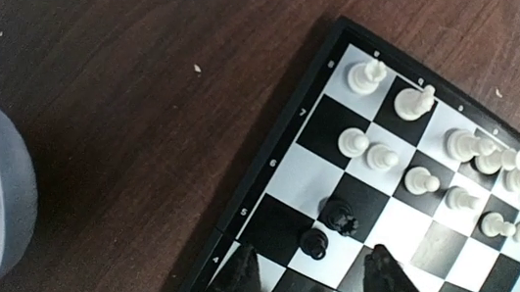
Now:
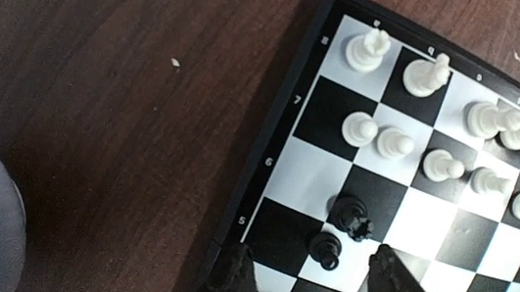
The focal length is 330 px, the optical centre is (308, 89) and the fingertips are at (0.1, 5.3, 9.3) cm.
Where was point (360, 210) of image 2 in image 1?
[347, 212]
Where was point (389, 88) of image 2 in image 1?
[381, 110]
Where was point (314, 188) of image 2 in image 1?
[310, 189]
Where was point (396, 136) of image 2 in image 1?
[383, 151]
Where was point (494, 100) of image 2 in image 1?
[472, 129]
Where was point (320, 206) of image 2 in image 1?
[313, 205]
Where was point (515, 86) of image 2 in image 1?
[492, 118]
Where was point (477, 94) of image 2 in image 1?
[457, 122]
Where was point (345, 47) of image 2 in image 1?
[347, 72]
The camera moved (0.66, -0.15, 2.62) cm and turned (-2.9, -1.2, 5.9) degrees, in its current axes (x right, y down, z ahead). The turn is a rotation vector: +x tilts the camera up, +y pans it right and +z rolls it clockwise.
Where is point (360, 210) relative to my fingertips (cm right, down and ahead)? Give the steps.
Same point in image 1: (347, 212)
Lens distortion: small
Corrected for the turn = (347, 212) rotated by (2.9, 1.2, -5.9) degrees = (365, 189)
Disparity in y = 189 - 210 = -21 px
Pixels from centre = 189 - 89 = 100 px
Depth = (focal length · move down - pixels from centre · move ahead) / disparity = (330 · (-0.15) - 100 · 2.62) / (-21) = (-49.5 - 262) / (-21) = -311.5 / (-21) = 14.8 cm
Right of the camera ≈ 2.5 cm
Down from the camera ≈ 5.8 cm
From the fingertips = (right, down, depth) - fingertips = (2.5, 5.8, 14.8) - (0.1, 5.3, 9.3) = (2.4, 0.5, 5.5) cm
Between the fingers? no
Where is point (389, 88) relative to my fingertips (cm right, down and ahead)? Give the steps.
Same point in image 1: (381, 110)
Lens distortion: small
Corrected for the turn = (381, 110) rotated by (2.9, 1.2, -5.9) degrees = (389, 85)
Disparity in y = 85 - 88 = -3 px, too small to triangulate
Depth ≈ 15.8 cm
Right of the camera = (x - centre x) · depth / focal length = (389 - 308) · 15.8 / 330 = 3.9 cm
Down from the camera = (y - centre y) · depth / focal length = (88 - 89) · 15.8 / 330 = 0.0 cm
From the fingertips = (right, down, depth) - fingertips = (3.9, 0.0, 15.8) - (0.1, 5.3, 9.3) = (3.8, -5.3, 6.5) cm
Between the fingers? no
